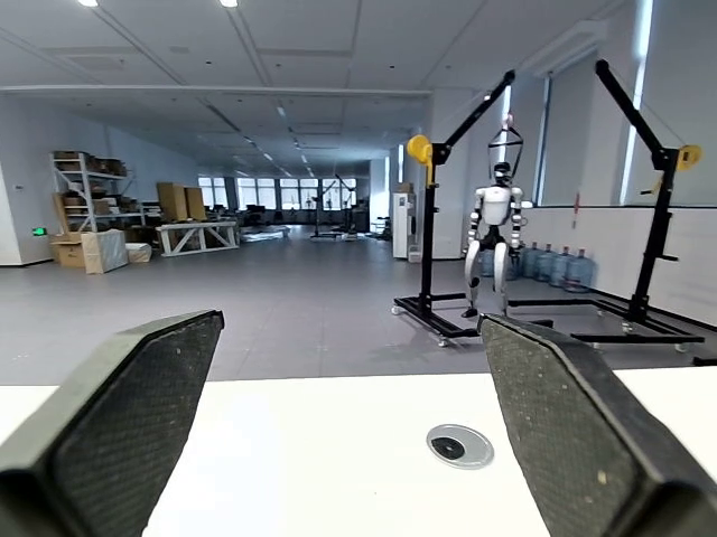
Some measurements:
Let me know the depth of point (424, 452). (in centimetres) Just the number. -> 30.2
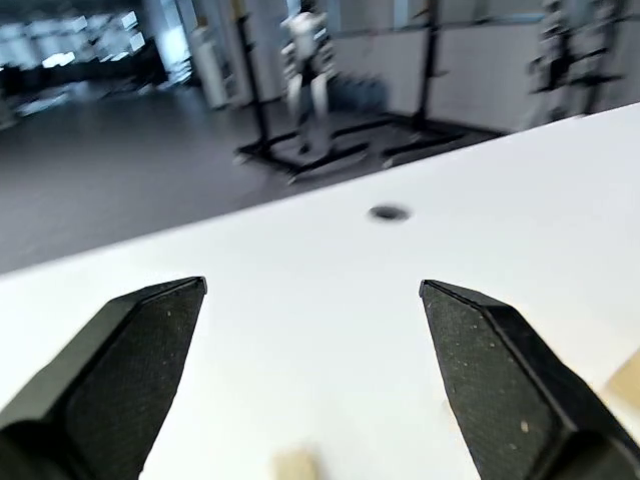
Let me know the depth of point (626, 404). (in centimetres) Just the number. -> 17.4
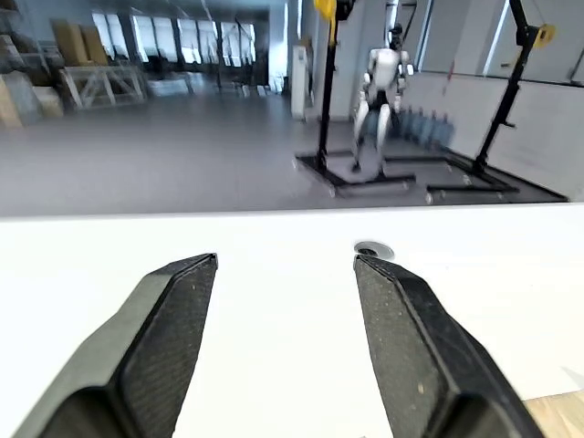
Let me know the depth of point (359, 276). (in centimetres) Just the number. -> 10.0
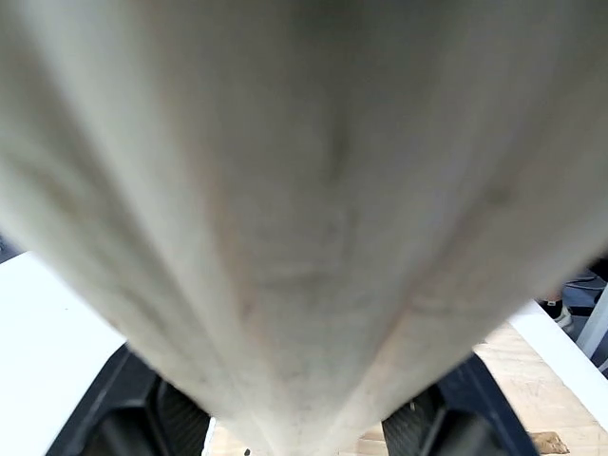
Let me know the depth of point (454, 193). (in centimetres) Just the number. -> 3.8
